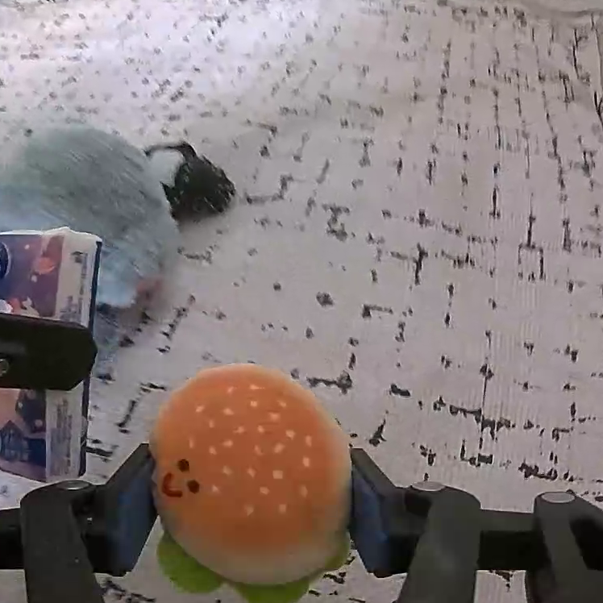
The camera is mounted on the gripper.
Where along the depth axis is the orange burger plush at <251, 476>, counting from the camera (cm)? 11.9 cm or so.
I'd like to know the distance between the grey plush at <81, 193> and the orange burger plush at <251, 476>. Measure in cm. approx 16.8 cm
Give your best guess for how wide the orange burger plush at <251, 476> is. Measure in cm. About 4.1 cm.
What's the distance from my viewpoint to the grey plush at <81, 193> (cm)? Close to 24.5 cm.
